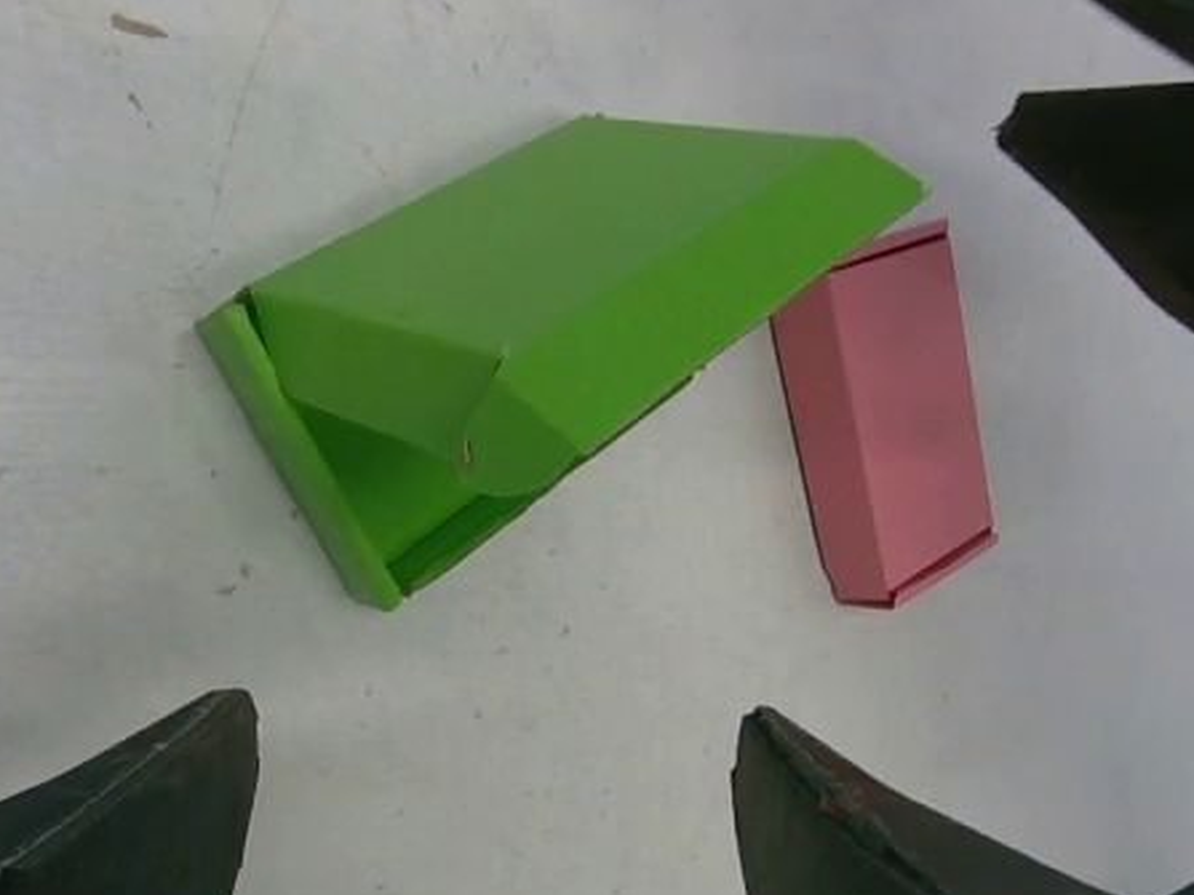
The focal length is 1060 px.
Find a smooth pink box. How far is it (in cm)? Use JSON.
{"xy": [872, 337], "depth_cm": 37.1}
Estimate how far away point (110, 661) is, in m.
0.240
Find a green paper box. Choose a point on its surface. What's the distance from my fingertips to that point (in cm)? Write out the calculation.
Where the fingertips would meet: at (490, 723), depth ≈ 14.9 cm
Green paper box: at (434, 364), depth ≈ 19.4 cm
Forward = object depth - fingertip depth = 19.4 - 14.9 = 4.5 cm
Right of the fingertips ≈ -1.2 cm
Down from the fingertips ≈ -6.1 cm
Straight-line distance = √(forward² + right² + down²) = √(4.5² + (-1.2)² + (-6.1)²) = 7.7 cm
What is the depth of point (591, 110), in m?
0.322
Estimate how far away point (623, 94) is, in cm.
33.0
